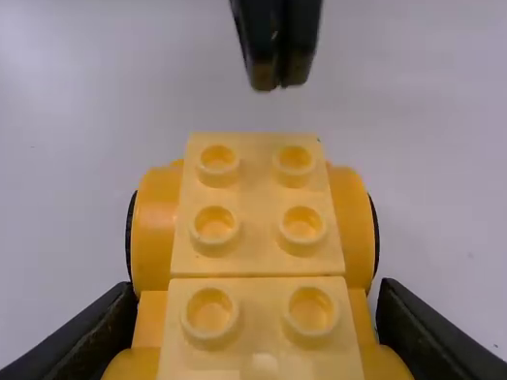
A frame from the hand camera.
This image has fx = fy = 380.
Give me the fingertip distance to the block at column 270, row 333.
My estimate: 3.2 cm.
